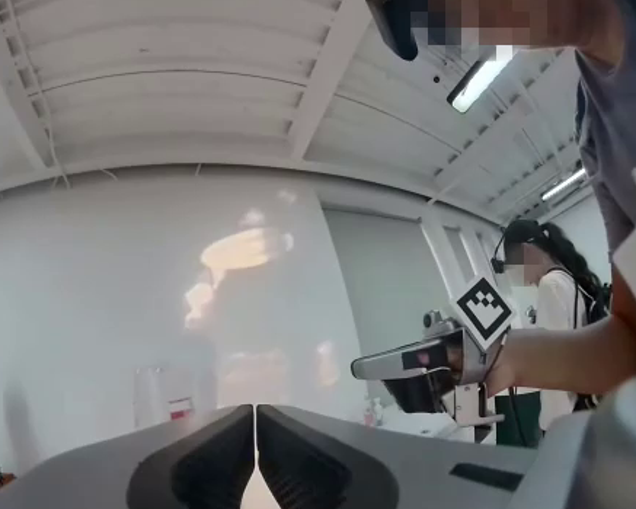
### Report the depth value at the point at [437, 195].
268 centimeters

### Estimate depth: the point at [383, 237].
229 centimeters

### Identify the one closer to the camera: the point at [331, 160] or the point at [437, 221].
the point at [331, 160]

